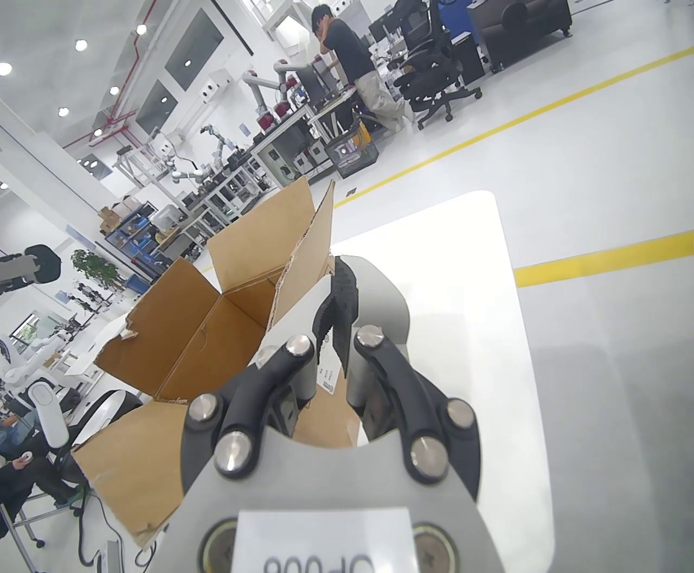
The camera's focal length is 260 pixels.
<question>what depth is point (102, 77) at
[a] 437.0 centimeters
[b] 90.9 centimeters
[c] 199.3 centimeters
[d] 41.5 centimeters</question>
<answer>[a]</answer>
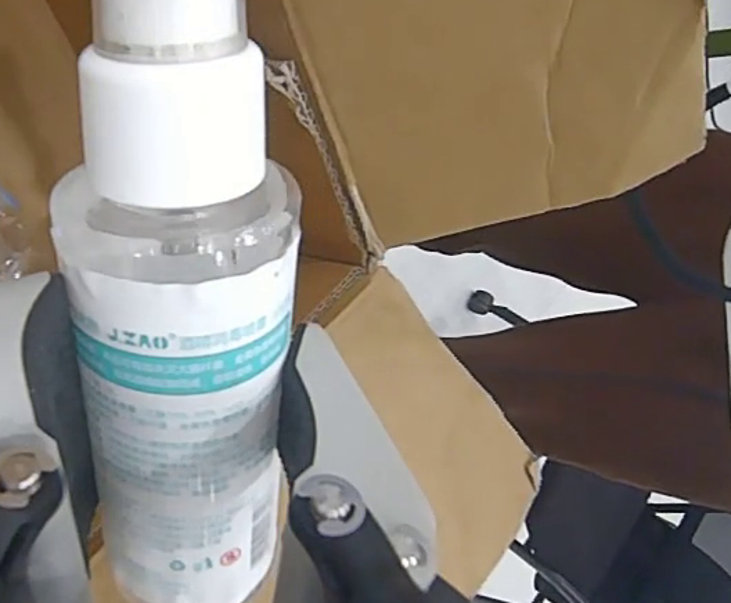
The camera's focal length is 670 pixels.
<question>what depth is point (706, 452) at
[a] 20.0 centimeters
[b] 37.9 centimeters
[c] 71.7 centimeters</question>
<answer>[c]</answer>
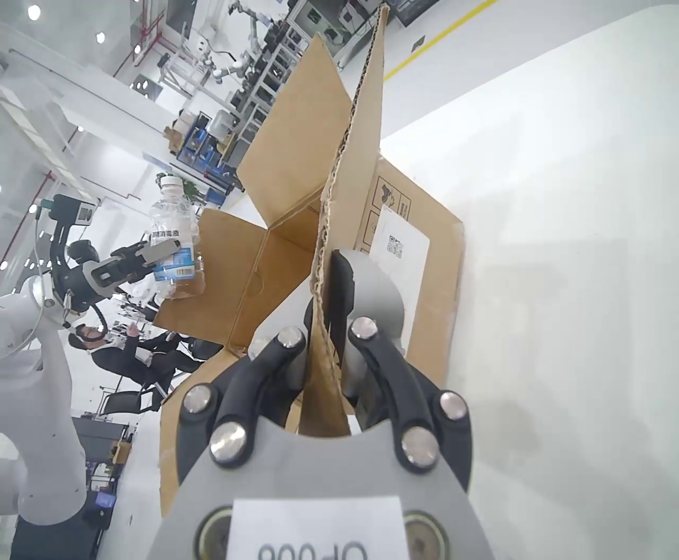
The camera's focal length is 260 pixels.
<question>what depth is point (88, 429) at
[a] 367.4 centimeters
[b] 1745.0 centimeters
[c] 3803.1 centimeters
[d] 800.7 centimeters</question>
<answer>[a]</answer>
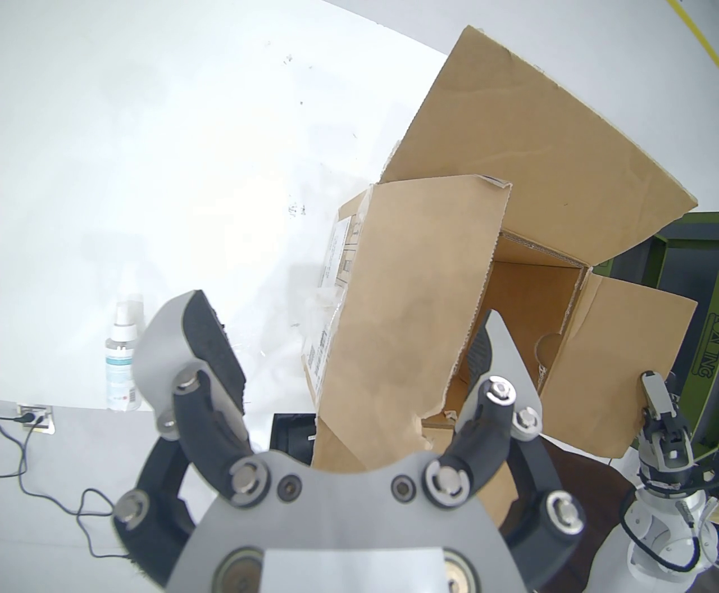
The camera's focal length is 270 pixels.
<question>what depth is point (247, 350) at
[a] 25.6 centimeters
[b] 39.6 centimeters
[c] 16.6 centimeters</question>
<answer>[b]</answer>
